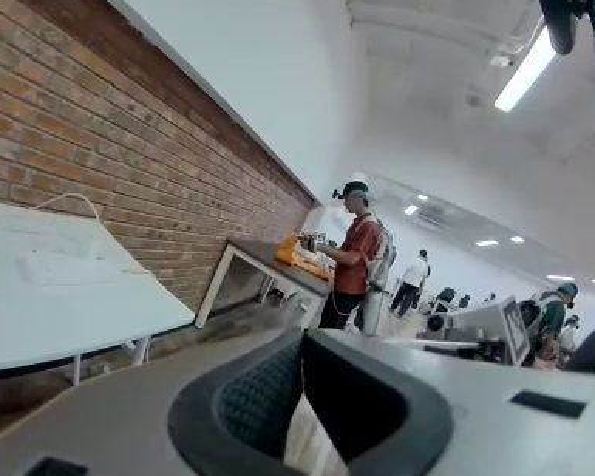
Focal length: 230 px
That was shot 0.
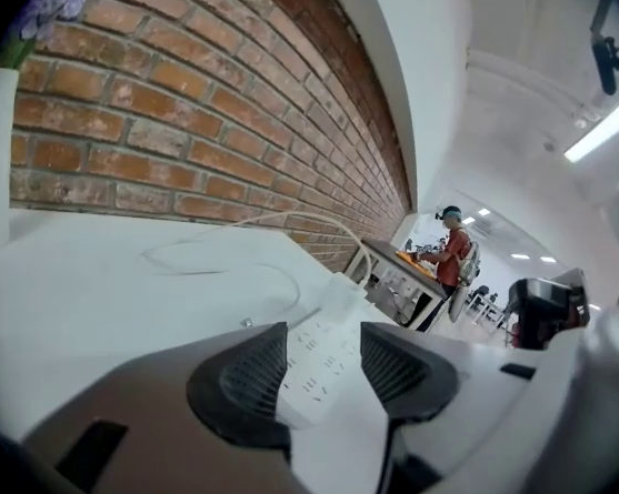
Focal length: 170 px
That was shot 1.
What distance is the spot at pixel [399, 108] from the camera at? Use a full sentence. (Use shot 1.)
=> Measured from the camera, the spot at pixel [399, 108] is 0.52m away.
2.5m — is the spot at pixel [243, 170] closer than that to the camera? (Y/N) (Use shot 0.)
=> Y.
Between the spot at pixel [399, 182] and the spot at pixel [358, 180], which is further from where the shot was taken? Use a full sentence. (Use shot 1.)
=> Of the two, the spot at pixel [358, 180] and the spot at pixel [399, 182], the farther is the spot at pixel [399, 182].
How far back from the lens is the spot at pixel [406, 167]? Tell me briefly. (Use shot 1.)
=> The scene depth at the spot at pixel [406, 167] is 1.08m.
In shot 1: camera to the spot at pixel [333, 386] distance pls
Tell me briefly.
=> The spot at pixel [333, 386] sits 0.15m from the camera.
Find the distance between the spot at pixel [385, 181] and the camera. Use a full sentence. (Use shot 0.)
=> In camera coordinates, the spot at pixel [385, 181] has a depth of 3.32m.
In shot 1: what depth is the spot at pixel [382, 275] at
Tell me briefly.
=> The spot at pixel [382, 275] sits 2.76m from the camera.
